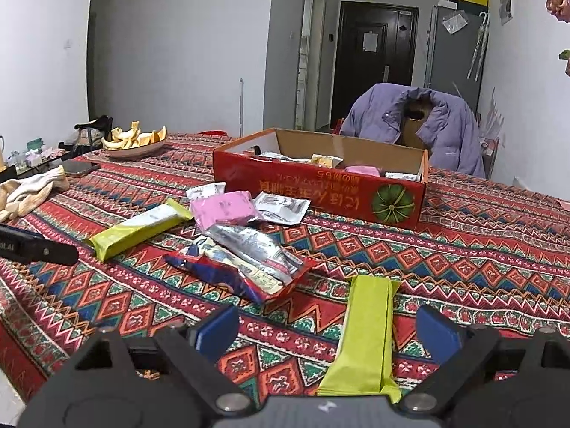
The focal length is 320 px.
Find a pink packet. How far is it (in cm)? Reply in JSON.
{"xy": [225, 209], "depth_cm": 38.6}
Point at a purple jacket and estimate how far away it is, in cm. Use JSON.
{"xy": [449, 132], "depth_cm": 118.2}
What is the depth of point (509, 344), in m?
0.08
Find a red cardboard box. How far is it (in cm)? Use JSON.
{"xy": [319, 192], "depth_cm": 44.2}
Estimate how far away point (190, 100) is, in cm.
292.9
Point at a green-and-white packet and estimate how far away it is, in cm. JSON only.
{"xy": [139, 228], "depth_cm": 33.4}
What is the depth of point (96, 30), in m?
2.73
